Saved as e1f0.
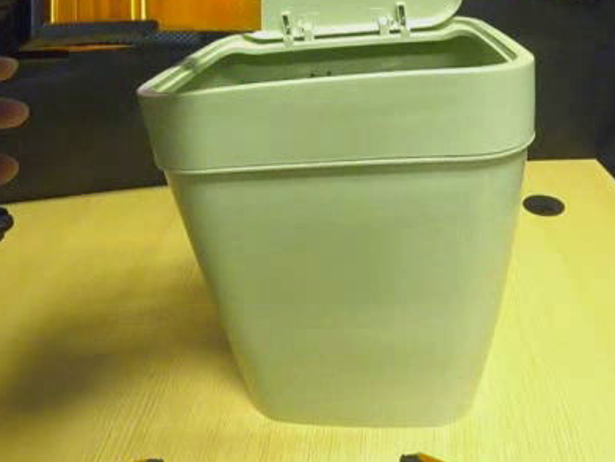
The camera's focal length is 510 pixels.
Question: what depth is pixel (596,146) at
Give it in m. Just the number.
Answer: 0.616

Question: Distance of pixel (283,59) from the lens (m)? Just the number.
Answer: 0.367

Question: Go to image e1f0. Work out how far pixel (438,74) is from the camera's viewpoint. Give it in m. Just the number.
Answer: 0.184

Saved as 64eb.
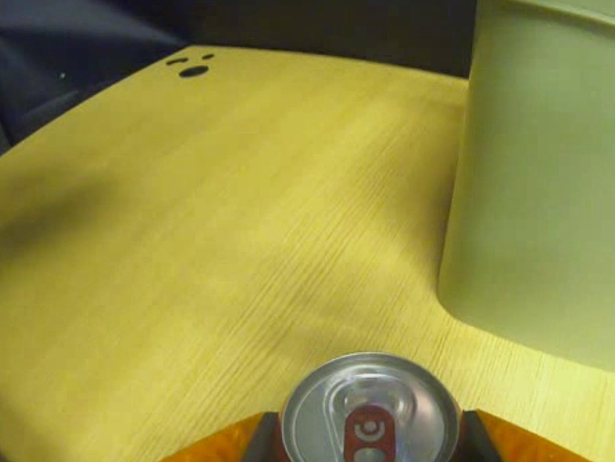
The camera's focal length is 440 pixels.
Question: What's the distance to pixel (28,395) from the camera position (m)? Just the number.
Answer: 0.253

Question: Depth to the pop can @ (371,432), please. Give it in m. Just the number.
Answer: 0.102

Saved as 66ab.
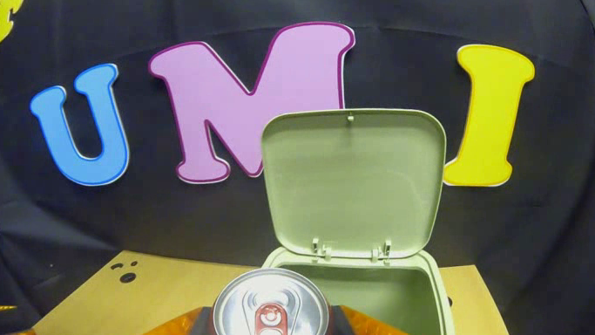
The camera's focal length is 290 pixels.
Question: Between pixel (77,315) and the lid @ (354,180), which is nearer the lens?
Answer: lid @ (354,180)

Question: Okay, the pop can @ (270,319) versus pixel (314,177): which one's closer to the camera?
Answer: pop can @ (270,319)

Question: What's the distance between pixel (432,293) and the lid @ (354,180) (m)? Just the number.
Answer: 0.158

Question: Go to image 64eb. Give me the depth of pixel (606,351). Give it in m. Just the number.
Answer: 0.205

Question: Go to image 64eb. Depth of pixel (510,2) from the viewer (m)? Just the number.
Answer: 0.126

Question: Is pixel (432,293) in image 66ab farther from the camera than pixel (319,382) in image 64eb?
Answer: yes

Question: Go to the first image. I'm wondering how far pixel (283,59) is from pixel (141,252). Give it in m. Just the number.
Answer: 0.349

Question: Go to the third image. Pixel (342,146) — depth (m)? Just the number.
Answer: 0.272

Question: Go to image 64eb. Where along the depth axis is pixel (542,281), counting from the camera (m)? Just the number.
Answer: 0.204

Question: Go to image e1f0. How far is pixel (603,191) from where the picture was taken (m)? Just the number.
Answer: 0.562

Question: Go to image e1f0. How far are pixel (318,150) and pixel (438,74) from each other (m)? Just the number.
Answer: 0.064

